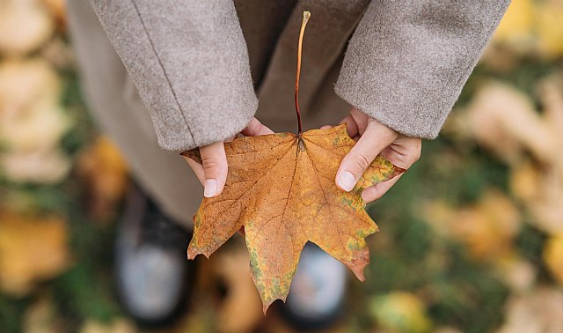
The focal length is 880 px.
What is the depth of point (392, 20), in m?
0.738
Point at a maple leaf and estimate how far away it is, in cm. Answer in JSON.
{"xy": [288, 205], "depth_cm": 75.1}
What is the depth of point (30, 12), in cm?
136.7
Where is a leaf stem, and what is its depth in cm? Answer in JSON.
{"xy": [299, 51], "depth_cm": 72.1}
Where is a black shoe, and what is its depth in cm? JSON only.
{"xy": [150, 262], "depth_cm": 119.0}
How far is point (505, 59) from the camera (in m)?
1.410
